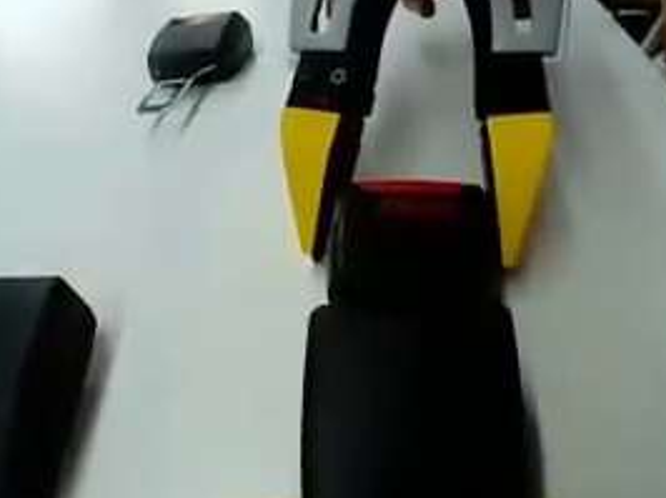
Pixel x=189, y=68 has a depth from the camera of 0.259 m.
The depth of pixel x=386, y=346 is 0.114 m.
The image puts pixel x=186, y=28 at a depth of 0.263 m.
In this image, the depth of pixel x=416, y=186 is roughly 0.154 m.
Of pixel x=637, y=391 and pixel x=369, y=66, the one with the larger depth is pixel x=369, y=66.
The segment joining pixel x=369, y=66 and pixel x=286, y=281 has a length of 0.082 m.
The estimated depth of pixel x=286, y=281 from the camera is 0.174 m.
